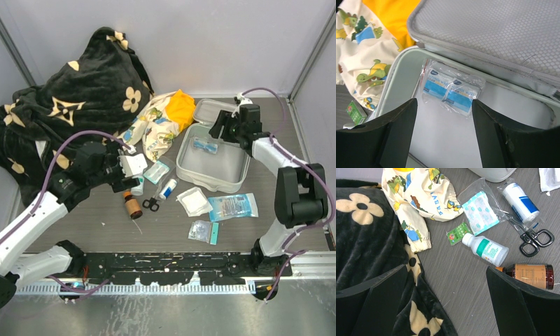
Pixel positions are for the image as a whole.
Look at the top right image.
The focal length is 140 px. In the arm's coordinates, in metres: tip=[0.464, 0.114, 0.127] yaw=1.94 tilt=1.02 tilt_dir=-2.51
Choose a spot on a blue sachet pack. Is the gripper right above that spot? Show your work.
Blue sachet pack: pixel (449, 91)
Going straight down, the gripper lands at: (465, 100)
Error right in the picture ≈ -0.029 m
Error up in the picture ≈ 0.018 m
Picture right, in the arm's axes = (cos(yaw), sin(yaw)) = (cos(1.94), sin(1.94)) = (-0.361, 0.933)
Picture up, in the arm's axes = (-sin(yaw), cos(yaw)) = (-0.933, -0.361)
Move = error right * picture right + error up * picture up = -0.029 * (-0.361, 0.933) + 0.018 * (-0.933, -0.361) = (-0.006, -0.034) m
Target = tip + move = (0.464, 0.114) + (-0.006, -0.034) = (0.458, 0.080) m
Distance to move = sqrt((-0.006)^2 + (-0.034)^2) = 0.035 m
Lined up (within 0.02 m)? 0.035 >= 0.02, so no
